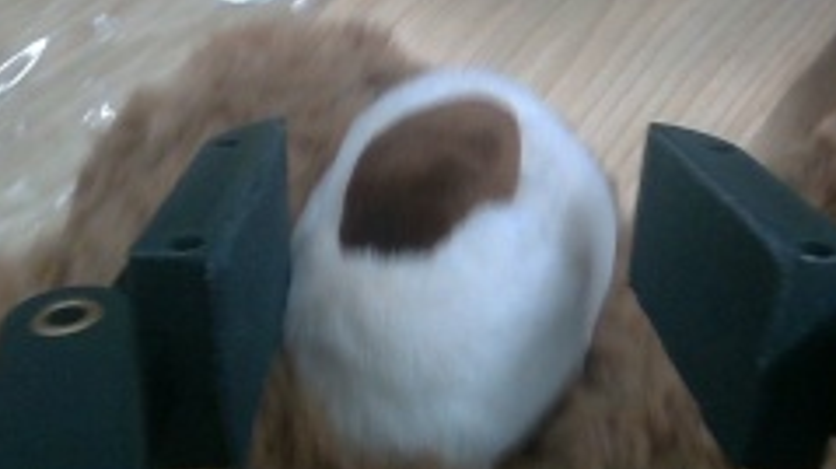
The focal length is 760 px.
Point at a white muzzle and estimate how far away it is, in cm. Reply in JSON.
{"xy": [449, 264], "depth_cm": 10.0}
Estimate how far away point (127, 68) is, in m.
0.273
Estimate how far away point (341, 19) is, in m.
0.293
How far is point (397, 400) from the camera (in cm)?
9.9
